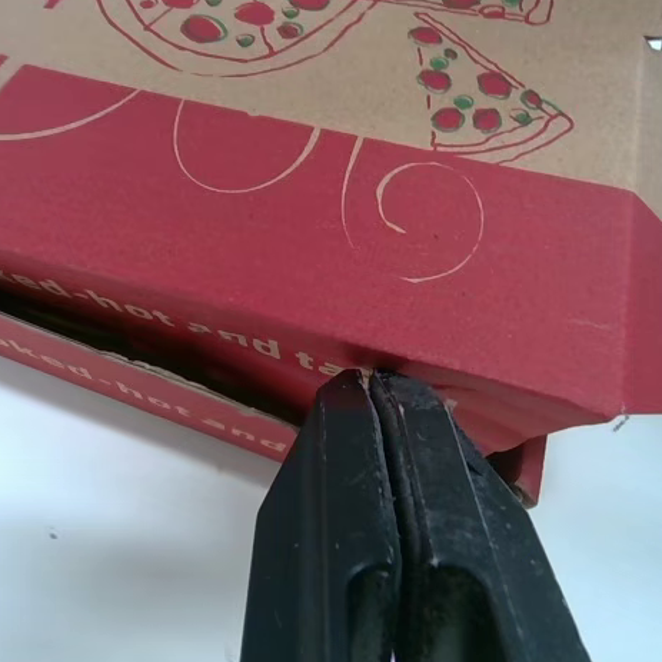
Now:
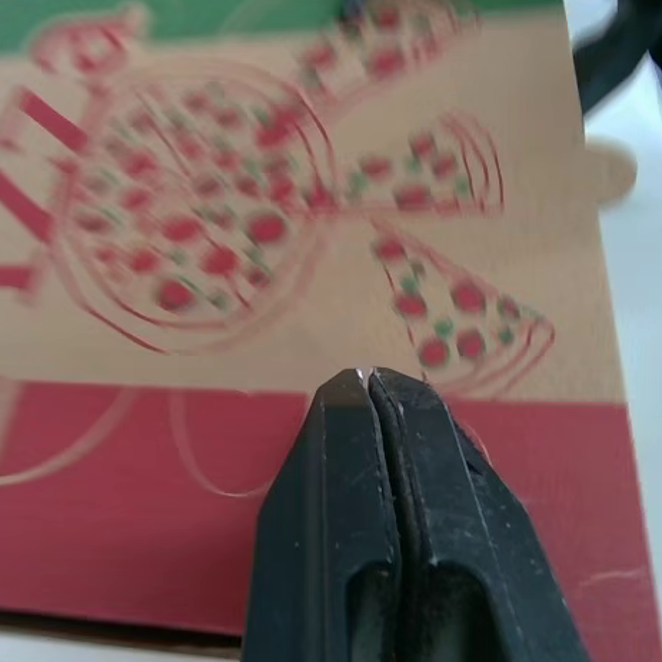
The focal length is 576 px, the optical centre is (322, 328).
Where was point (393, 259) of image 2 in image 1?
[428, 43]
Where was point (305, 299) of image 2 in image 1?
[332, 56]
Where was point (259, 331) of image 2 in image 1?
[279, 71]
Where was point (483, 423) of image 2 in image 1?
[483, 180]
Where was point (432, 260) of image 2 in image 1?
[466, 52]
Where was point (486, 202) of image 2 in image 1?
[533, 15]
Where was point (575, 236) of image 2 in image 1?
[613, 58]
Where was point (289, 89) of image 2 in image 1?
out of view
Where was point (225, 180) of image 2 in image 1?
out of view
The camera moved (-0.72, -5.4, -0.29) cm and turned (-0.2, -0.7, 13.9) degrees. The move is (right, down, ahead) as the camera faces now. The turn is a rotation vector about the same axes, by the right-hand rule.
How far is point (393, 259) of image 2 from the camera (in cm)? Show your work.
Same point in image 1: (428, 43)
Lens distortion: small
Without the rotation = (428, 43) rotated by (0.2, 0.7, -13.9) degrees = (363, 22)
Shift in y = 22 - 259 = -237 px
Pixels from centre = 22 - 328 = -306 px
Depth = (focal length * move down - pixels from centre * move ahead) / shift = (576 * (-5.4) - (-306) * (-0.29)) / (-237) = (-3110.4 - 88.74) / (-237) = -3199.14 / (-237) = 13.5 cm
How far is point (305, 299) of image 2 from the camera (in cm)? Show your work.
Same point in image 1: (332, 56)
Lens distortion: small
Without the rotation = (332, 56) rotated by (0.2, 0.7, -13.9) degrees = (273, 58)
Shift in y = 58 - 299 = -241 px
Pixels from centre = 58 - 328 = -270 px
Depth = (focal length * move down - pixels from centre * move ahead) / shift = (576 * (-5.4) - (-270) * (-0.29)) / (-241) = (-3110.4 - 78.3) / (-241) = -3188.7 / (-241) = 13.2 cm
